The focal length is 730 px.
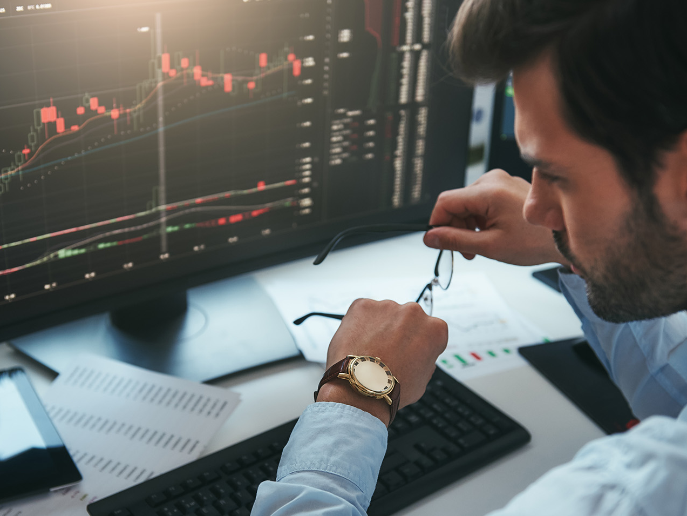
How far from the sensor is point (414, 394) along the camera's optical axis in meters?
0.74

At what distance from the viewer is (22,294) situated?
0.82 meters

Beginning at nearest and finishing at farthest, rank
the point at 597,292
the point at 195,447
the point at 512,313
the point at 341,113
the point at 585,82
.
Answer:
the point at 585,82
the point at 597,292
the point at 195,447
the point at 341,113
the point at 512,313

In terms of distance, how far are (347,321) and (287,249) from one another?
0.27 m

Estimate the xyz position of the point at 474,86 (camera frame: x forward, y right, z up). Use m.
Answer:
(0.92, 0.16, 0.22)

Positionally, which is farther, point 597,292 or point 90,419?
point 90,419

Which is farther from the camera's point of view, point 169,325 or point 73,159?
point 169,325

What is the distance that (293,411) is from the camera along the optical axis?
2.98ft

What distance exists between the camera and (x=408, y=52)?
39.6 inches

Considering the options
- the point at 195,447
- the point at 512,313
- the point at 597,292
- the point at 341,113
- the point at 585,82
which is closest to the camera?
the point at 585,82

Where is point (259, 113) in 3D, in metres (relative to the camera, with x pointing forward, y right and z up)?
(0.90, -0.10, 0.18)

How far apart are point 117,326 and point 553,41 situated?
2.37 ft

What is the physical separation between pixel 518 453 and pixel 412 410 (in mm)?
131

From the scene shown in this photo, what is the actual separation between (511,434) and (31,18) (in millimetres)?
675

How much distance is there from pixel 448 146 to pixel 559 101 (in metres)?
0.52

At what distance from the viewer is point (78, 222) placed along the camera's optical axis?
32.4 inches

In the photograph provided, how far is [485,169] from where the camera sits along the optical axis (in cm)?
140

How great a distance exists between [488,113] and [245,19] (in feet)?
2.60

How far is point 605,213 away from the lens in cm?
62

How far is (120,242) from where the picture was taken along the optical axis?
2.85 feet

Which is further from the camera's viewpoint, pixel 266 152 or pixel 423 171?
pixel 423 171

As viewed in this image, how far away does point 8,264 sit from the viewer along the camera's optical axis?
80 cm

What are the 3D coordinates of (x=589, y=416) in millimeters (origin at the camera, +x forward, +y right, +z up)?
(919, 309, -199)
